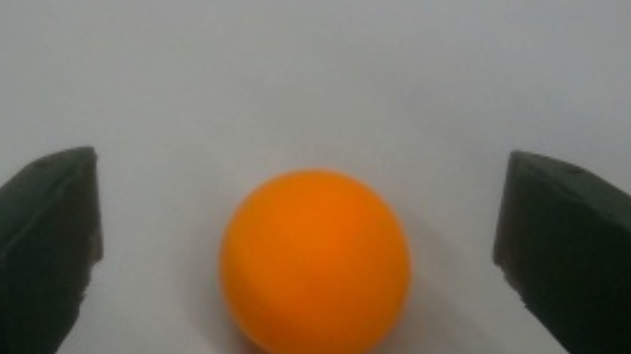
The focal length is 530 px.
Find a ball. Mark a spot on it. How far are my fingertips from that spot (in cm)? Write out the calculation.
Where the fingertips would meet: at (290, 170), depth ~ 11.2 cm
Ball: at (316, 263), depth ~ 10.0 cm
Forward = object depth - fingertip depth = 10.0 - 11.2 = -1.2 cm
Right of the fingertips ~ 0.4 cm
Down from the fingertips ~ 1.7 cm
Total distance = sqrt(forward**2 + right**2 + down**2) = sqrt((-1.2)**2 + 0.4**2 + 1.7**2) = 2.1 cm
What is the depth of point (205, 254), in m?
0.14
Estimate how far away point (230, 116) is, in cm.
16.6
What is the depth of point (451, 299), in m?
0.13
